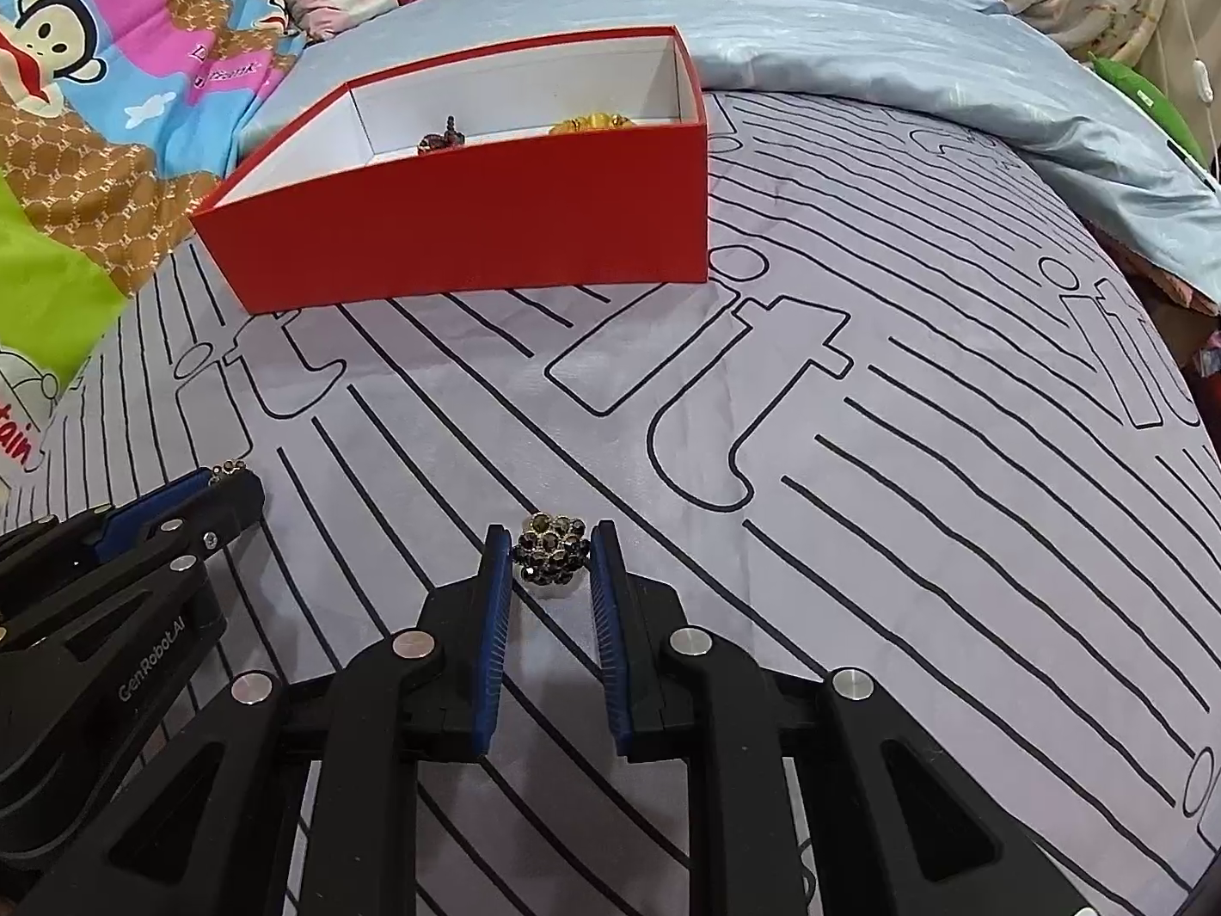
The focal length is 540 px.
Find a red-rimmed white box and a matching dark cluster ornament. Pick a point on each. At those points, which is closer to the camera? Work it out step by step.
Red-rimmed white box: pixel (336, 212), depth: about 18.7 cm
Matching dark cluster ornament: pixel (551, 549), depth: about 12.1 cm
Comparison: 12.1 < 18.7
Answer: matching dark cluster ornament
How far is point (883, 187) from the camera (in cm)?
22.0
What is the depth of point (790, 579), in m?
0.124
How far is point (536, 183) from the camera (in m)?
0.170
